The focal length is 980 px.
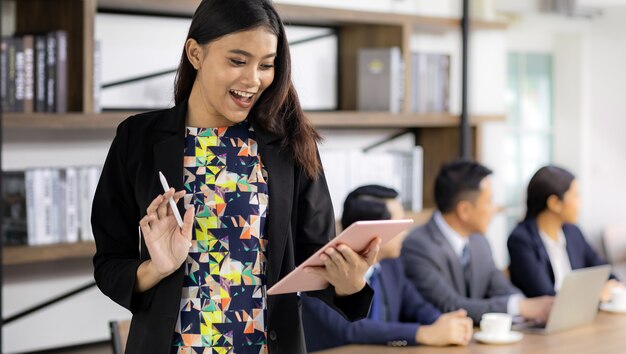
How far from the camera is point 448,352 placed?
2.78 metres

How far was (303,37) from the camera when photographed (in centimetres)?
440

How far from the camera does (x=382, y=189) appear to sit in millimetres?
3271

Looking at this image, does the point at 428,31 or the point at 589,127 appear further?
the point at 589,127

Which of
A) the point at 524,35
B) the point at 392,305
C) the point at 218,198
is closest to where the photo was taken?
the point at 218,198

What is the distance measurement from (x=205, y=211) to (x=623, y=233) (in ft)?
17.4

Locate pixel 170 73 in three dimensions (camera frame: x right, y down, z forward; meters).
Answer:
(-0.58, -0.42, 4.00)

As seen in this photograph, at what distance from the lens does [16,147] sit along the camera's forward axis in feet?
11.7

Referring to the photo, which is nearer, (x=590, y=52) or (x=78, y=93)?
(x=78, y=93)

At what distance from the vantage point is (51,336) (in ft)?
12.2

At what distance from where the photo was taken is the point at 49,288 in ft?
12.2

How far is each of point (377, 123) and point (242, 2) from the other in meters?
2.76

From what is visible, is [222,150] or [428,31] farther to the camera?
[428,31]

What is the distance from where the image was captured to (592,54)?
21.8 ft

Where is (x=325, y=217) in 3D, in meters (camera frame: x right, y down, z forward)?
(0.02, 0.07, 1.73)

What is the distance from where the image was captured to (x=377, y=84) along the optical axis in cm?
438

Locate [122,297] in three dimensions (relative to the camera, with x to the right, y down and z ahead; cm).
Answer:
(-31, 20, 161)

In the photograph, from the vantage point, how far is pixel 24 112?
3338 mm

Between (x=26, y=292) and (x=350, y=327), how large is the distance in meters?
1.37

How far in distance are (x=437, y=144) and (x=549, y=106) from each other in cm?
197

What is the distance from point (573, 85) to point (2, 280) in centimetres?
420

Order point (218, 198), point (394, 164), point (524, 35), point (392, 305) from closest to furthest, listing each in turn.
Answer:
point (218, 198) → point (392, 305) → point (394, 164) → point (524, 35)

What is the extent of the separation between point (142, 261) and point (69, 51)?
2.02m
